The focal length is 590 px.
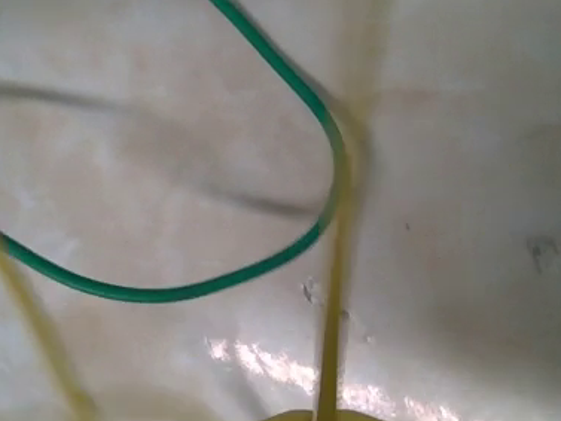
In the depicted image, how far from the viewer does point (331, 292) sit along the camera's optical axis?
134 mm

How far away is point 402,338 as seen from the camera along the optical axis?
0.127m

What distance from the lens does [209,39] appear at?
142mm

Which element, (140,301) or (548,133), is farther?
(140,301)

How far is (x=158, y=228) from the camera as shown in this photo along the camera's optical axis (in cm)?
15.5

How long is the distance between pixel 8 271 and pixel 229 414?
83mm

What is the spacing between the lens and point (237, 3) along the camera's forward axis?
0.452 ft

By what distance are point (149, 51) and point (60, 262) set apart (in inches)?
2.61

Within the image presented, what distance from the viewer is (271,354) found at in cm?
14.3

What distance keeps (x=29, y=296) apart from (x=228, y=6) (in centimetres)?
10.5

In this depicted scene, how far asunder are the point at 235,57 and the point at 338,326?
67 millimetres

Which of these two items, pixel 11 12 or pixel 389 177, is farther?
pixel 11 12

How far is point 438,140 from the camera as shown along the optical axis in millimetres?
120

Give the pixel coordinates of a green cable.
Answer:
[200,289]

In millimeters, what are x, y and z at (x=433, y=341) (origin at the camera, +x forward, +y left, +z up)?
(124, -33, -28)

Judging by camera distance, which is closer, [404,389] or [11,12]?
[404,389]

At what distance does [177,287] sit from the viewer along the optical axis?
0.504ft

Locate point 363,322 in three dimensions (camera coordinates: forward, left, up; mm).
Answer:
(131, -19, -25)
